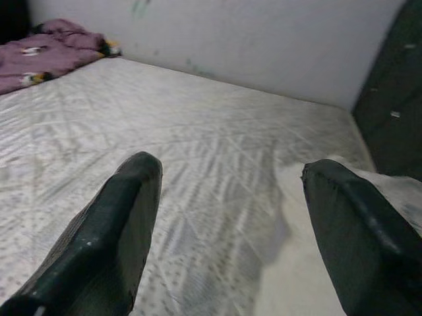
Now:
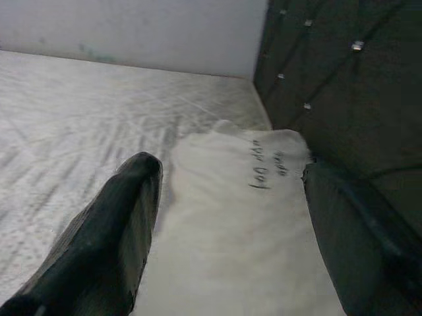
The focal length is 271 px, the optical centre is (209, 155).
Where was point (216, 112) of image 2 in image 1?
[313, 142]
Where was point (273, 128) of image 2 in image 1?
[378, 169]
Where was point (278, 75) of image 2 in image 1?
[391, 113]
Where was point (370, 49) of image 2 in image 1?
out of view
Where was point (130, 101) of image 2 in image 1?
[229, 118]
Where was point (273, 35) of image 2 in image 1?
[391, 69]
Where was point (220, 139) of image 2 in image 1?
hidden
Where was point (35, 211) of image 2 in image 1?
hidden
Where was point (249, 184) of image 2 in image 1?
hidden
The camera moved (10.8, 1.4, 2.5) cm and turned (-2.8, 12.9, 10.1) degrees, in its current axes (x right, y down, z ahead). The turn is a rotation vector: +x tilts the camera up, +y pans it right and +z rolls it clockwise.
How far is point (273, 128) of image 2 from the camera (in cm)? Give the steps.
Match in image 1: (378, 169)
Lens distortion: small
Without the rotation = (378, 169) rotated by (2.8, -12.9, -10.1) degrees = (302, 133)
Shift in x = 302 - 273 = 29 px
Pixels from centre = 302 - 209 = 93 px
Depth = (focal length × move right - pixels from centre × move ahead) / shift = (271 × 10.8 - 93 × 2.5) / 29 = (2926.8 - 232.5) / 29 = 2694.3 / 29 = 92.9 cm
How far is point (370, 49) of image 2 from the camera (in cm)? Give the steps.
Match in image 1: out of view, so can't triangulate
Depth ≈ 45.9 cm
